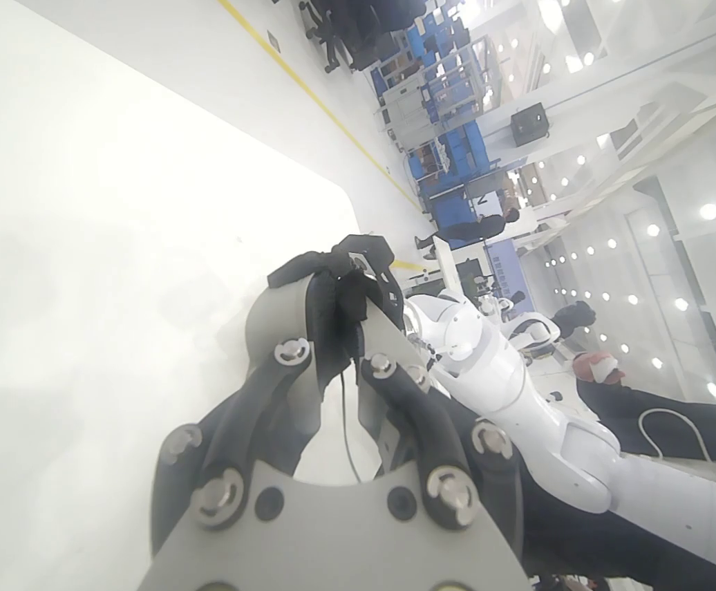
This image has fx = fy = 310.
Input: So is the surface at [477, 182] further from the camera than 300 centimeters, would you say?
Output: yes
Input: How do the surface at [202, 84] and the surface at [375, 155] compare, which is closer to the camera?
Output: the surface at [202, 84]
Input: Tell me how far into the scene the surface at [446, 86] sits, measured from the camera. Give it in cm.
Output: 552 centimeters
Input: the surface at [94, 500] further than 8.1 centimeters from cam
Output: yes
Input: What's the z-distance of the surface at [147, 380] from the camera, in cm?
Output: 25 centimeters
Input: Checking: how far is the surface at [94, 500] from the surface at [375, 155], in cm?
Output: 450 centimeters
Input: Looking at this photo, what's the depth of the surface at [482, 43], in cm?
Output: 594 centimeters
